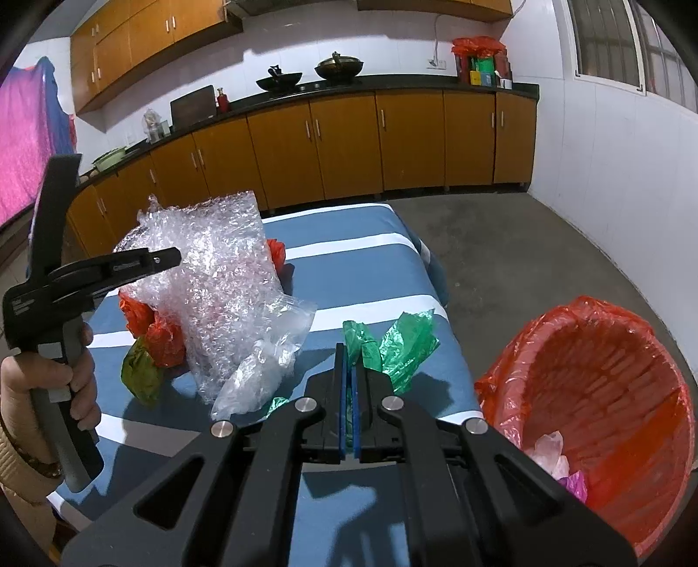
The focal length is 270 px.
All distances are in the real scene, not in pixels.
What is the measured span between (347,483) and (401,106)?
1.658 m

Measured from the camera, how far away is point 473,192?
1.694 meters

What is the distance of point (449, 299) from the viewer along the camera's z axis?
95.8 cm

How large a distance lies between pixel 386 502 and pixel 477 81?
7.298 feet

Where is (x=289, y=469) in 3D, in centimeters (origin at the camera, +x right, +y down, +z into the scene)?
(-1.4, 4.5, 5.2)

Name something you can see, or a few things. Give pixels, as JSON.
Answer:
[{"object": "bin", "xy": [611, 393]}]

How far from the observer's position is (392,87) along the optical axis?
1.213 m

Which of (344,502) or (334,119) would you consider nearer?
(344,502)

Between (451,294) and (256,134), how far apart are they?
1.358m

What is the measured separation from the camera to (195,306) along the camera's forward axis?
215mm

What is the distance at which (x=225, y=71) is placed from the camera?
1406 millimetres

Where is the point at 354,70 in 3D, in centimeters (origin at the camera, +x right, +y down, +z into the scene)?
(3.3, -133.6, 129.0)

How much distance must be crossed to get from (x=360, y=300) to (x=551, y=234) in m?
1.518

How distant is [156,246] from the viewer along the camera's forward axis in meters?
0.221

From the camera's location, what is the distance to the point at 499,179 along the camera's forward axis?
5.187 ft

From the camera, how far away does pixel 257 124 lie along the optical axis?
1303 mm

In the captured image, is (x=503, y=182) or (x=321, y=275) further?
(x=503, y=182)

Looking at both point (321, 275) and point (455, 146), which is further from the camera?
point (455, 146)
